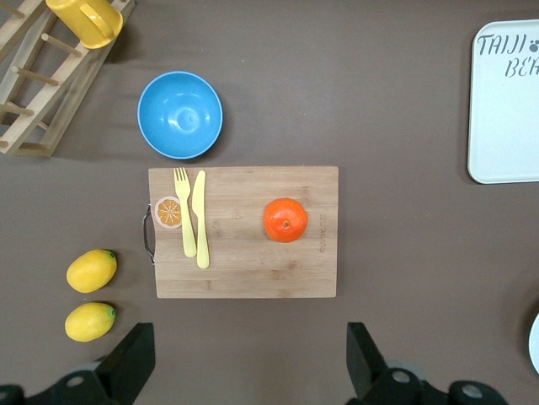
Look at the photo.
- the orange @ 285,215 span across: 70 mm
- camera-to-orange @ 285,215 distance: 514 mm
